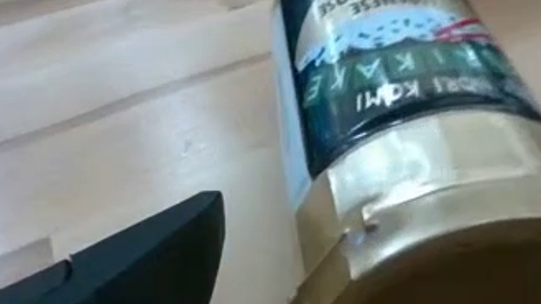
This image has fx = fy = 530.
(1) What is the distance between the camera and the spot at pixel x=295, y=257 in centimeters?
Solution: 14.1 centimeters
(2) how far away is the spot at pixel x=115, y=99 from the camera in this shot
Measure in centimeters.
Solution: 20.1 centimeters
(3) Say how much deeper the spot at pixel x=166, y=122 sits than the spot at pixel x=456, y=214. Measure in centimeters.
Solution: 11.4 centimeters
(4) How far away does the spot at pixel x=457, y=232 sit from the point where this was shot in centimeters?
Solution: 7.3 centimeters
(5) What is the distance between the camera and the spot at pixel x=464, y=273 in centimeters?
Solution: 7.8 centimeters
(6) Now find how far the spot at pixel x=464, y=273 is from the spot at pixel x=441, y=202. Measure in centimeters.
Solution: 1.2 centimeters
